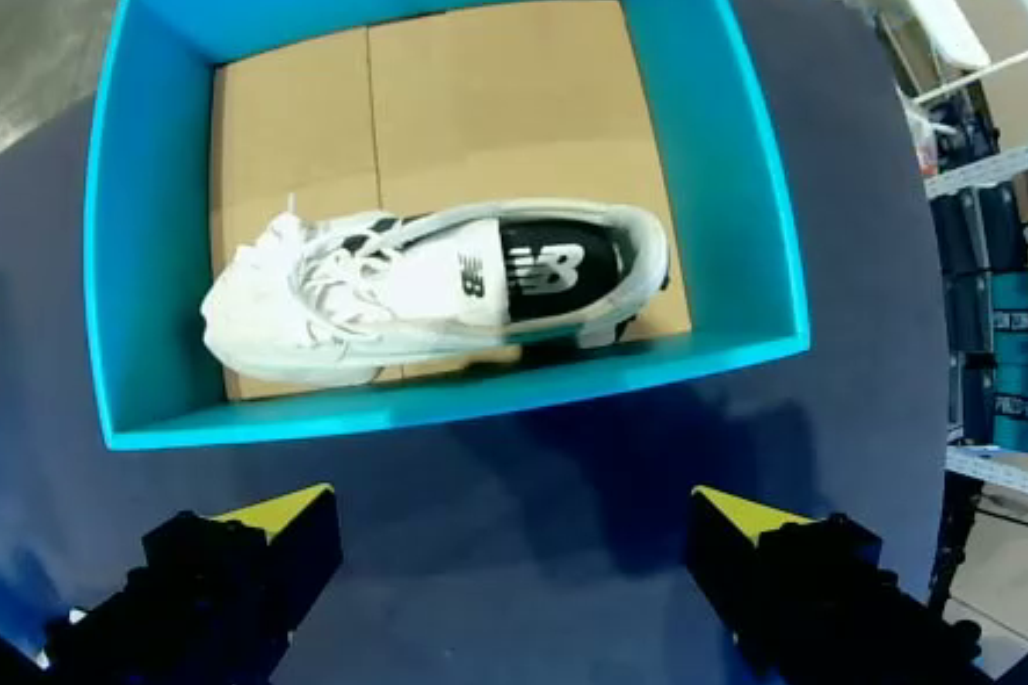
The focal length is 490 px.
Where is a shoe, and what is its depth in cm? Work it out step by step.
Location: (437, 282)
Opposite edges: (431, 215), (440, 361)
Size in pixels = sqrt((440 - 431)^2 + (361 - 215)^2) = 146 px
Physical size ≈ 7.4 cm
Distance = focal length * physical size / size in pixels = 490 * 7.4 / 146 = 24.8 cm
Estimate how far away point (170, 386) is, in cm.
25.6
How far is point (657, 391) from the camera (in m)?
0.346
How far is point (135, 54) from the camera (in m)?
0.218
